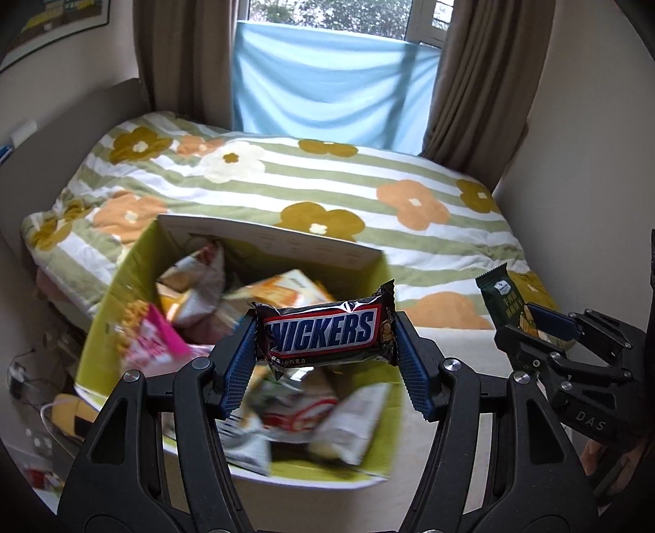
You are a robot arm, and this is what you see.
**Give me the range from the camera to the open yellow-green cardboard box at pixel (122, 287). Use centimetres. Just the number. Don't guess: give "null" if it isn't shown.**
21.9

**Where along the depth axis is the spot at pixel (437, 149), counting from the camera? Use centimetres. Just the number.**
116.2

